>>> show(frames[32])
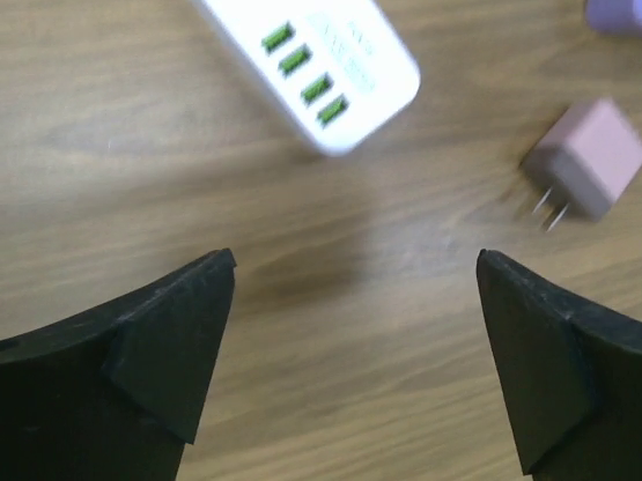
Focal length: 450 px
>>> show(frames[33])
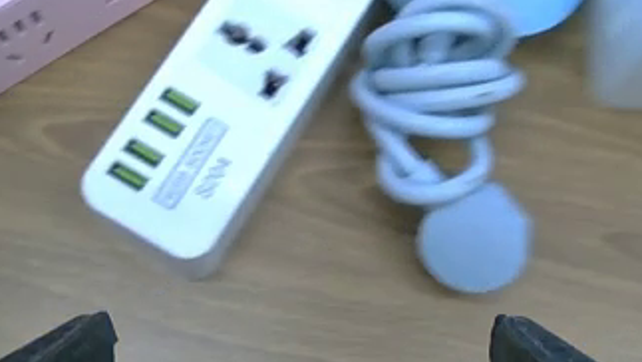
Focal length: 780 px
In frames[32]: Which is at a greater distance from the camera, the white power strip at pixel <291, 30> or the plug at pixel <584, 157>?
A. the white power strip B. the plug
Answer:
B. the plug
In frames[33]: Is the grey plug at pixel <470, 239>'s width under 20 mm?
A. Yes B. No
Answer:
B. No
